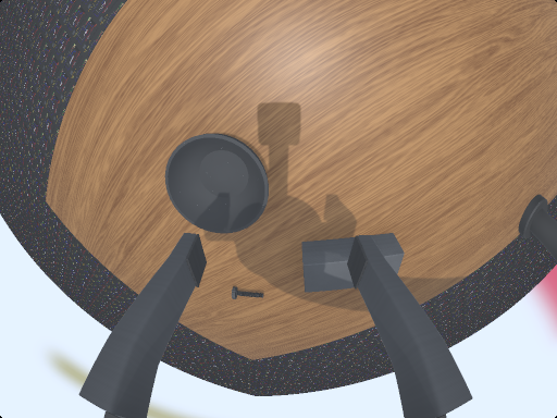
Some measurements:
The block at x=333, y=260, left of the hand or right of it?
Right
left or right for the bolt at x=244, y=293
Left
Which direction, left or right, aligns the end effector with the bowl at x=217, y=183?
Left
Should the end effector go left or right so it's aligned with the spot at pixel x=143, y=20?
Left
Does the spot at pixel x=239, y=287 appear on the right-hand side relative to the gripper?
No
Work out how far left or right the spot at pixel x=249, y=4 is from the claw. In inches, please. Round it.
1 inch left
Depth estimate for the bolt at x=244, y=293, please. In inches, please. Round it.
12 inches
